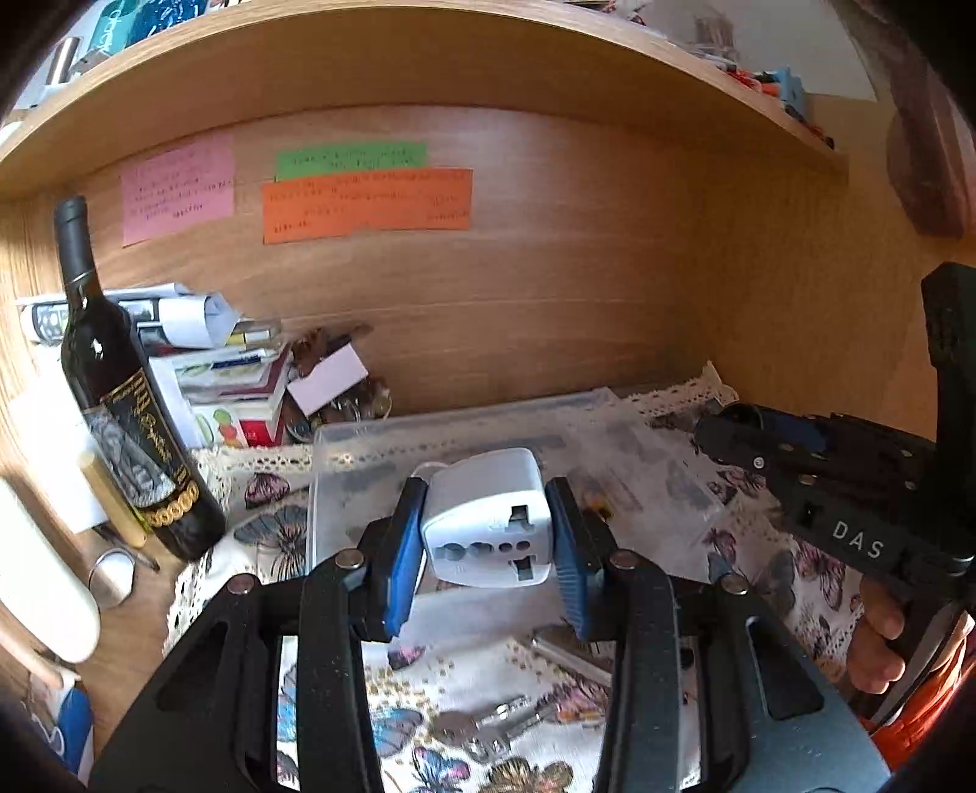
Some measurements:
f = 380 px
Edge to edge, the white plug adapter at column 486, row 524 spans 3.6 centimeters.
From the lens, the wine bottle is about 19.4 centimeters away.
